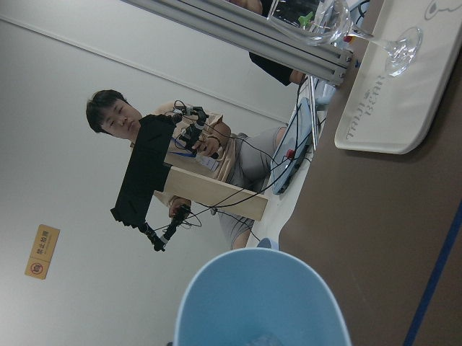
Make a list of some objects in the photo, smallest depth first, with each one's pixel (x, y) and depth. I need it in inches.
- clear wine glass: [315, 22], 17.2 in
- white tray: [382, 113], 18.6 in
- yellow sign: [42, 249], 96.4 in

